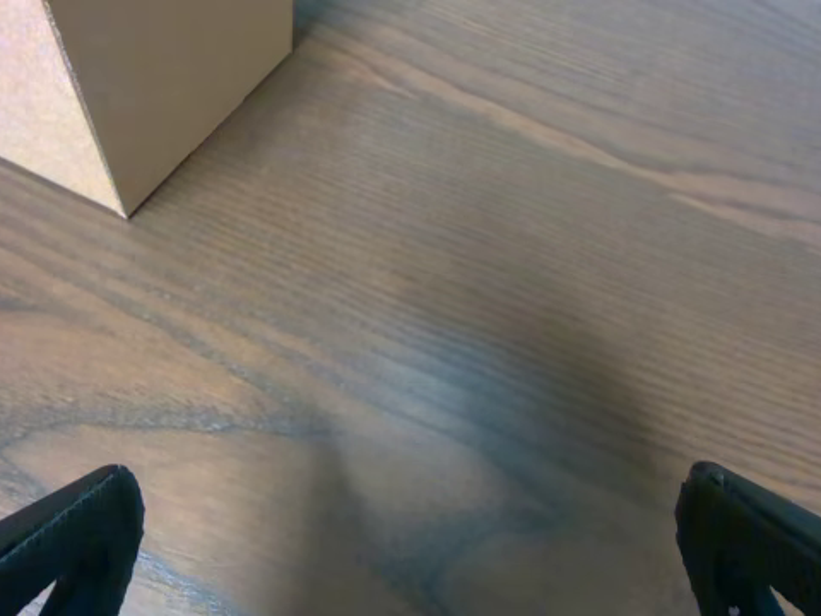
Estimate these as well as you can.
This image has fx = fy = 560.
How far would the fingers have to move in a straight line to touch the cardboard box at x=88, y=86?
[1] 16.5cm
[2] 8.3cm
1

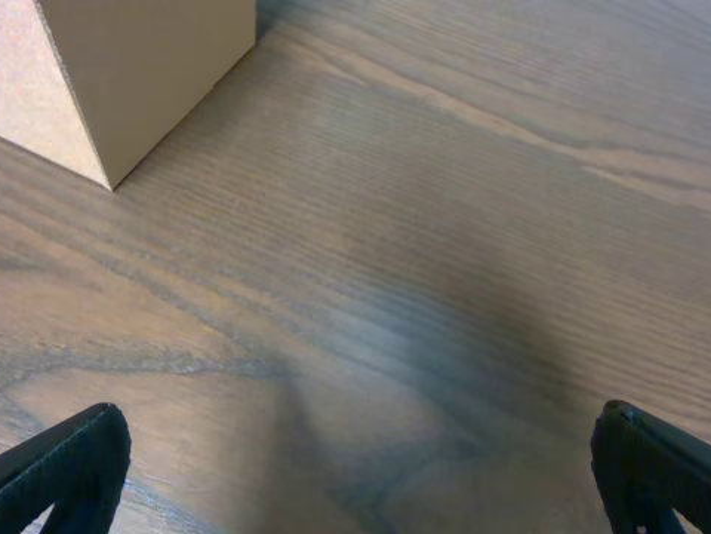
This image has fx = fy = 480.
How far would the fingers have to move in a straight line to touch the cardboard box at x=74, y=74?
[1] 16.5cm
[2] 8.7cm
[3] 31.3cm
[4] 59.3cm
1

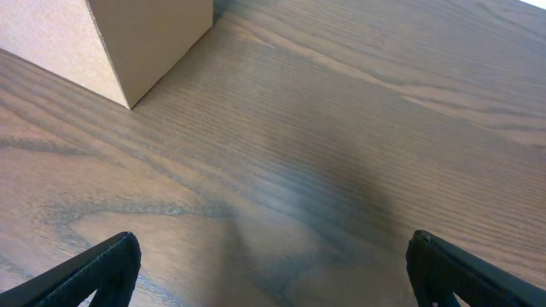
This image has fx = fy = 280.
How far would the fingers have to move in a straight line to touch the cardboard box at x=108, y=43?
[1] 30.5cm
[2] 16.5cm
2

